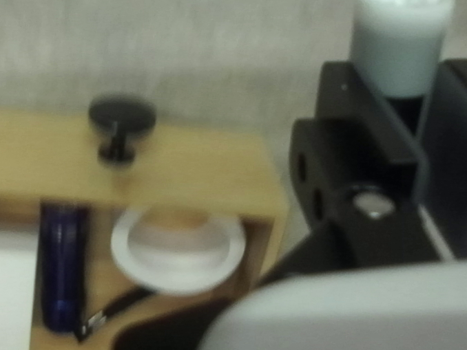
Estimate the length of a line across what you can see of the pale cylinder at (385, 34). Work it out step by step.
True size: about 1.8 cm
Opposite edges: (353, 26), (441, 49)
Size in the image = sqrt((441 - 353)^2 + (49 - 26)^2) = 91 px
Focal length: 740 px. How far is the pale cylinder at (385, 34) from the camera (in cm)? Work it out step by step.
Depth = focal length * true size / size in the image = 740 * 1.8 / 91 = 14.6 cm
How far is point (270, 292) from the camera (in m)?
0.082
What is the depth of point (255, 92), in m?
0.371
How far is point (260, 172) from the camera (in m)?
0.368
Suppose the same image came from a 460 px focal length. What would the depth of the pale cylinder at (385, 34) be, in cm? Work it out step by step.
Depth = focal length * true size / size in the image = 460 * 1.8 / 91 = 9.1 cm
